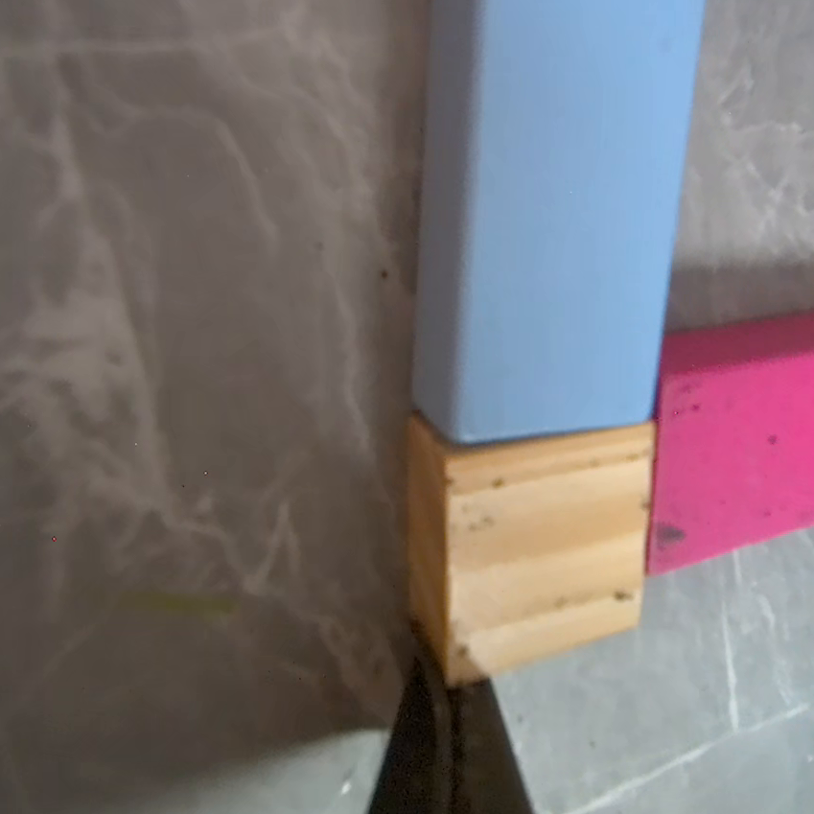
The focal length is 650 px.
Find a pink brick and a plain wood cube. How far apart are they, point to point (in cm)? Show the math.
Pink brick: at (802, 407), depth ≈ 9.5 cm
Plain wood cube: at (526, 514), depth ≈ 7.9 cm
Difference in the image plane ≈ 4.4 cm
Depth difference = 9.5 - 7.9 = 1.6 cm
Distance = √(difference in the image plane² + depth difference²) = √(4.4² + 1.6²) = 4.7 cm
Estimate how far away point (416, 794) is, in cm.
6.7
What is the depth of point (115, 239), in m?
0.068
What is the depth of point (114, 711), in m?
0.079
